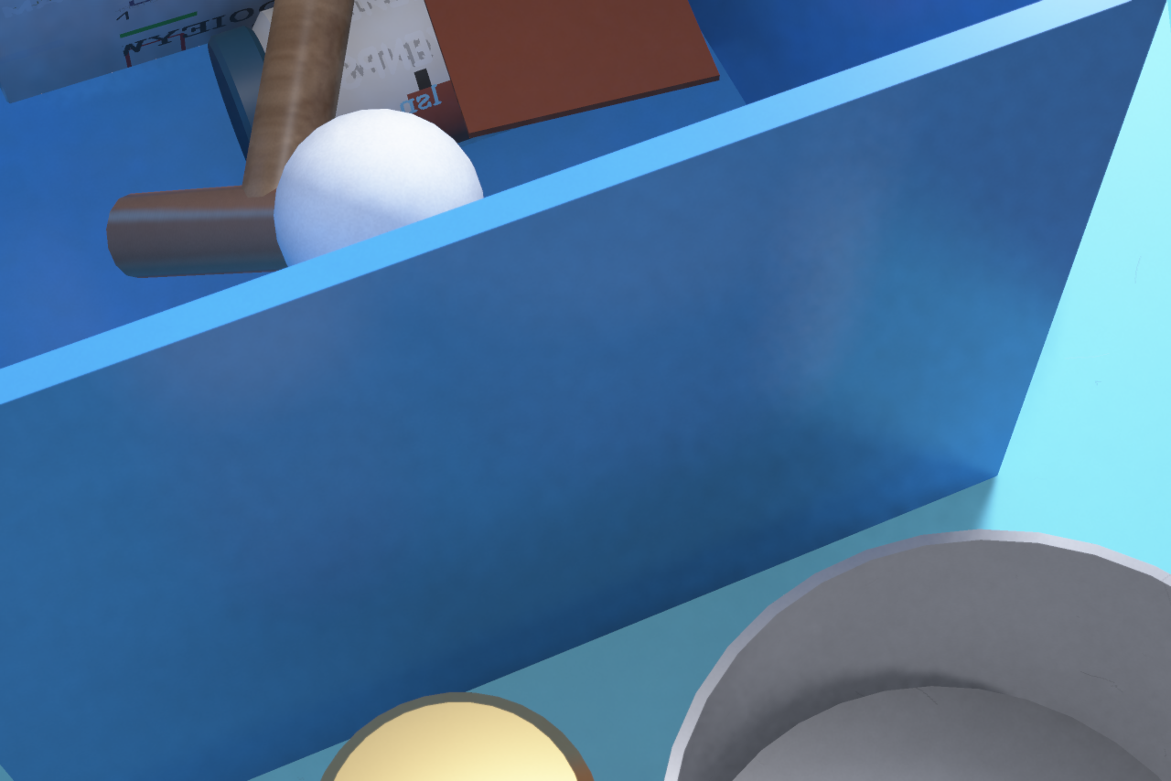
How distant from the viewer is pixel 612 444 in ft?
1.519

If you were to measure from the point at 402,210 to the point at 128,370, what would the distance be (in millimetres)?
134

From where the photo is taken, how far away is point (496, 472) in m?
0.450

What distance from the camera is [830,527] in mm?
564

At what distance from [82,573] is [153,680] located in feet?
0.208

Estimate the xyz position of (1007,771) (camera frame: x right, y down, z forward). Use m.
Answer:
(0.121, 0.109, 0.532)

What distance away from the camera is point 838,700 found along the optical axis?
54.1 centimetres

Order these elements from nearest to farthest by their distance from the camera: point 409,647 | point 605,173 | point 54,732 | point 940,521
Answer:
1. point 605,173
2. point 54,732
3. point 409,647
4. point 940,521

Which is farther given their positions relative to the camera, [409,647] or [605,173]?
[409,647]

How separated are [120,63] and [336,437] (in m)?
0.270

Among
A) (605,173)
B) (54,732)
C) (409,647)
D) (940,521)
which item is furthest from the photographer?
(940,521)

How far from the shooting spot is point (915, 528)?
577 mm

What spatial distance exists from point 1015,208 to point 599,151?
229 mm

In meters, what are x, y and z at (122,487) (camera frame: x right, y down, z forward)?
(-0.097, 0.020, 0.389)

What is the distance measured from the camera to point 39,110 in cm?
66.7

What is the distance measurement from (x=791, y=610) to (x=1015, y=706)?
11.3 cm

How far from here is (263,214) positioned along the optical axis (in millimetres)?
555

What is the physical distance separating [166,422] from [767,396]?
0.541 ft

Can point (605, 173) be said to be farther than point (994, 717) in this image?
No

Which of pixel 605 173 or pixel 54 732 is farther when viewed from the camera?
pixel 54 732

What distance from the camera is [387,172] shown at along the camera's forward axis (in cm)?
47.7

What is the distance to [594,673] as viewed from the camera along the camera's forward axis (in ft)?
1.818

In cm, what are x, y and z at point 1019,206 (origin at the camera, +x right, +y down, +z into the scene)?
(10.5, -4.5, 44.9)
